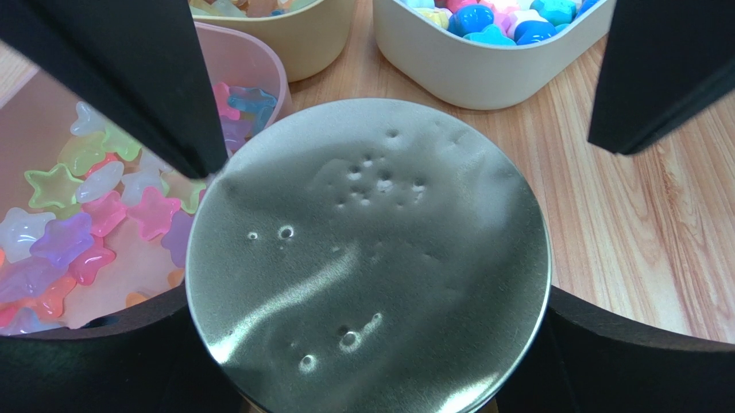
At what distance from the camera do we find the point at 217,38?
15.9 centimetres

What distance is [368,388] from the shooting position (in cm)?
6.7

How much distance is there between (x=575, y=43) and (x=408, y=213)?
14.3cm

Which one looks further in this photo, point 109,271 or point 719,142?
point 719,142

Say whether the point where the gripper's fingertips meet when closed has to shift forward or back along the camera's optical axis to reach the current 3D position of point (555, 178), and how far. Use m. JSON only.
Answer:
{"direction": "forward", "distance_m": 0.021}

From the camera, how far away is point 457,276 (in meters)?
0.08

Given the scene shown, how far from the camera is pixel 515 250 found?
0.261ft

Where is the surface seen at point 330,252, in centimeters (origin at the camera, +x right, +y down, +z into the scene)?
(-0.9, 0.9, 7.9)

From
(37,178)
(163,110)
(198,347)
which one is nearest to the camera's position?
(163,110)

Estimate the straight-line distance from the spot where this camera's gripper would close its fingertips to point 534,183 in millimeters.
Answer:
82

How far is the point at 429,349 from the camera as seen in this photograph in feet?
0.23

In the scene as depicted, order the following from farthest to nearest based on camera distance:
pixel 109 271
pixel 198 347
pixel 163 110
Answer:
pixel 109 271, pixel 198 347, pixel 163 110

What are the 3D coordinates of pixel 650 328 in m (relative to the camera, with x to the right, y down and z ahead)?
(0.058, 0.025, 0.077)

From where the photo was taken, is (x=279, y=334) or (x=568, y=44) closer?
(x=279, y=334)

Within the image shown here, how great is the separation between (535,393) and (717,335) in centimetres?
9.8

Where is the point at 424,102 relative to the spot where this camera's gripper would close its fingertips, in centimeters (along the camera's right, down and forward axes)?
(2.7, -7.4, 4.1)

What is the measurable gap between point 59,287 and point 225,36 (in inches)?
4.79

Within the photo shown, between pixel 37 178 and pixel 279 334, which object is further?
pixel 37 178

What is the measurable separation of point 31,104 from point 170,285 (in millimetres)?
109

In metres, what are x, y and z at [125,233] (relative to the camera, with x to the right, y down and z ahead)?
(-0.105, 0.010, 0.157)

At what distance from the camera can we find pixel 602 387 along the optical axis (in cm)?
6.8

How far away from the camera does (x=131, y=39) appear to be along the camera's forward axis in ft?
0.18

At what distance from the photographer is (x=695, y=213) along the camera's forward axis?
0.16 metres

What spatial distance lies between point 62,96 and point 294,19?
12.4cm

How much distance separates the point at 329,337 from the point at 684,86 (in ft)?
0.26

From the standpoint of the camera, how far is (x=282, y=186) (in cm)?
8.6

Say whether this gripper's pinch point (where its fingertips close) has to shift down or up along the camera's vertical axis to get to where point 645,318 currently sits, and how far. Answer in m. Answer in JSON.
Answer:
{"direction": "down", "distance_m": 0.023}
